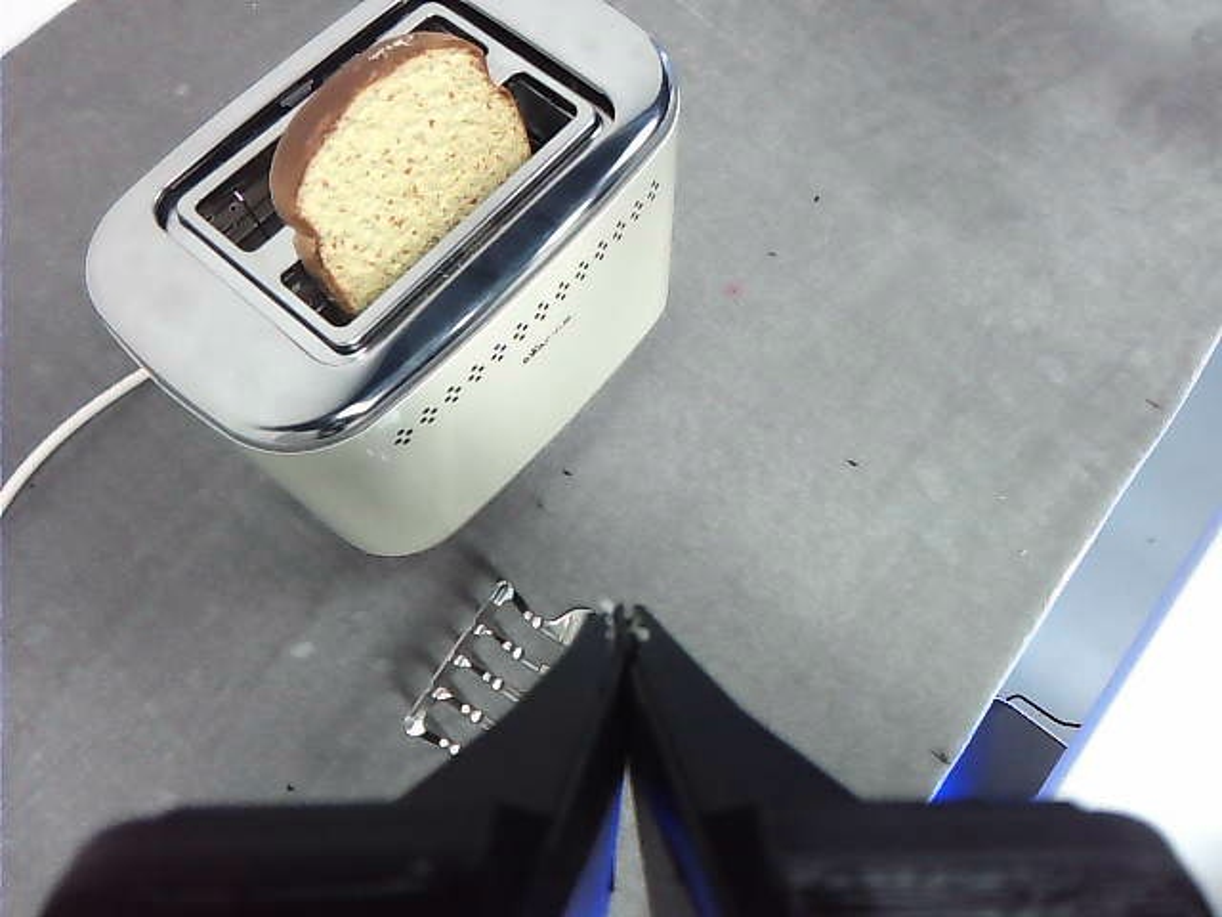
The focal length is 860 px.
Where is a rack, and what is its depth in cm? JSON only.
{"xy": [493, 665], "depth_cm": 46.7}
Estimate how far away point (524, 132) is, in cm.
37.2
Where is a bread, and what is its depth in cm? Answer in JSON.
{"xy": [405, 161], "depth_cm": 33.6}
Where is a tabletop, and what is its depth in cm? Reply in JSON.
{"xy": [917, 383], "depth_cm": 52.6}
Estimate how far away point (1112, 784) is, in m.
0.443
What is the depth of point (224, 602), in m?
0.484
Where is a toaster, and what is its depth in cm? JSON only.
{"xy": [411, 287], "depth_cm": 34.5}
